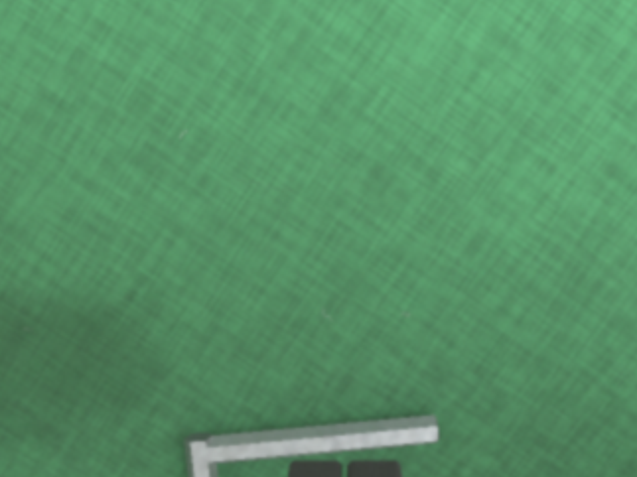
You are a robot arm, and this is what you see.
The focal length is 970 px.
Q1. Estimate the real-world distance between point (375, 410) and the hex key @ (288, 446). Measure in m. Roughly is fine. Answer in a sentence.
A1. They're about 0.02 m apart.

Q2. Estimate the real-world distance between point (509, 133) and point (600, 119). Measure in m. Roughly is fine. Answer in a sentence.
A2. They're about 0.02 m apart.

Q3. Estimate the real-world distance between point (600, 158) and point (210, 363). Measure in m. Roughly is fine. Answer in a sentence.
A3. They're about 0.10 m apart.

Q4. Estimate the real-world distance between point (604, 363) and point (342, 280). Measure in m. Roughly is fine. Answer in a sentence.
A4. They're about 0.07 m apart.

